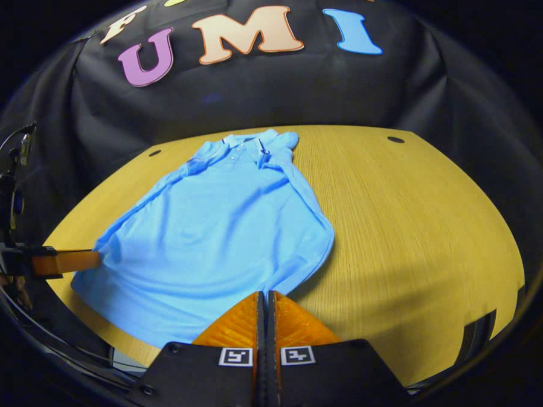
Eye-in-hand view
| far object the spot at pixel x=329, y=256 vs the light blue polo shirt seen at x=218, y=232 | the light blue polo shirt seen at x=218, y=232 |
| distance camera to the spot at pixel x=109, y=198 | 39.6cm |
| how much farther the wooden table seen at x=421, y=220 is than the spot at pixel x=319, y=340 | 14.9cm |
| closer one (the spot at pixel x=340, y=233, the spot at pixel x=395, y=274) | the spot at pixel x=395, y=274 |
